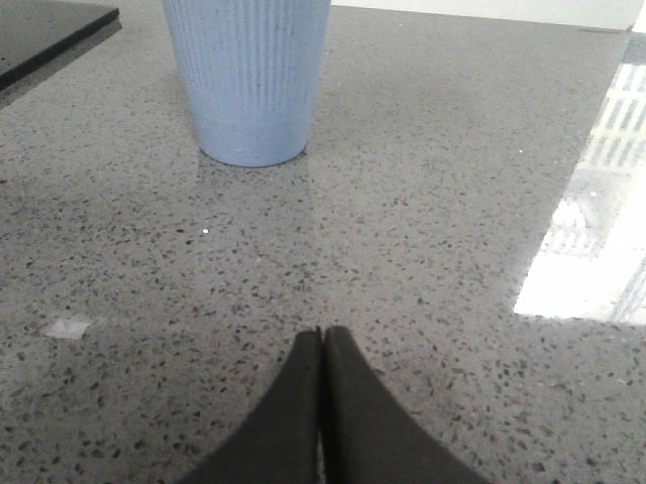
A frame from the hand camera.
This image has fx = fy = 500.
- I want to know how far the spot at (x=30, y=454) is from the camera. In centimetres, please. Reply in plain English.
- The spot at (x=30, y=454) appears at a camera distance of 13 cm.
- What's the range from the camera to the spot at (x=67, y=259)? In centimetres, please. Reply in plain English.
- The spot at (x=67, y=259) lies at roughly 18 cm from the camera.
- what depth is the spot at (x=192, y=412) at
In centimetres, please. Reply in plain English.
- The z-distance from the camera to the spot at (x=192, y=412) is 14 cm.
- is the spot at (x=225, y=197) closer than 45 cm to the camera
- Yep
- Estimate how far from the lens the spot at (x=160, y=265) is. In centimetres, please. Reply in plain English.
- From where the picture was taken, the spot at (x=160, y=265) is about 18 cm away.
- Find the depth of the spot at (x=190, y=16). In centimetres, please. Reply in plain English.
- The spot at (x=190, y=16) has a depth from the camera of 19 cm.
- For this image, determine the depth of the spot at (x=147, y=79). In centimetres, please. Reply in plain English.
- Seen from the camera, the spot at (x=147, y=79) lies at a depth of 31 cm.
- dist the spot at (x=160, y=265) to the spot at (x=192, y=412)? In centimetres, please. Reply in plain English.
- The distance of the spot at (x=160, y=265) from the spot at (x=192, y=412) is about 6 cm.
